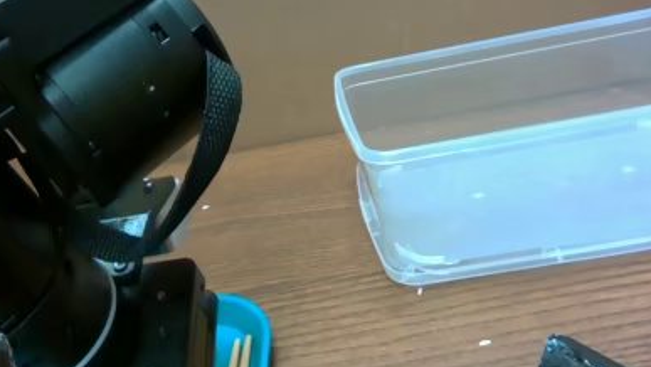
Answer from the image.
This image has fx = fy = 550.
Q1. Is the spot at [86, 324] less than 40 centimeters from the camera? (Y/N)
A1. Y

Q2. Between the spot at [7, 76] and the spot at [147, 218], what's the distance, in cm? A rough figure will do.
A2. 6 centimeters

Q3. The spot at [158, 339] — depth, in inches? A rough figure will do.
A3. 8 inches

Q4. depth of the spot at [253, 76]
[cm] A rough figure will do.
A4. 59 centimeters

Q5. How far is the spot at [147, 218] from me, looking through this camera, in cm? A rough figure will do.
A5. 17 centimeters

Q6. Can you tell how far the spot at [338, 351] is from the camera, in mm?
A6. 344 millimeters

